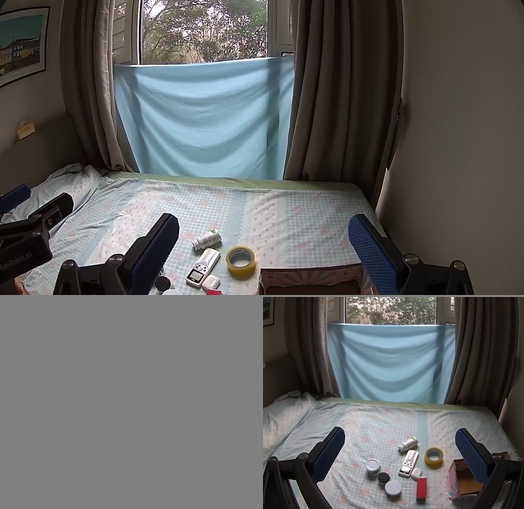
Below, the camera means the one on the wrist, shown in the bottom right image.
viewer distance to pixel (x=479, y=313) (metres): 0.606
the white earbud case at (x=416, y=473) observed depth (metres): 0.549
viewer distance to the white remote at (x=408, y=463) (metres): 0.604
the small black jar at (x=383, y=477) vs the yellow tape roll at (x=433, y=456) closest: small black jar
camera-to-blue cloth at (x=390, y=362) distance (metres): 1.151
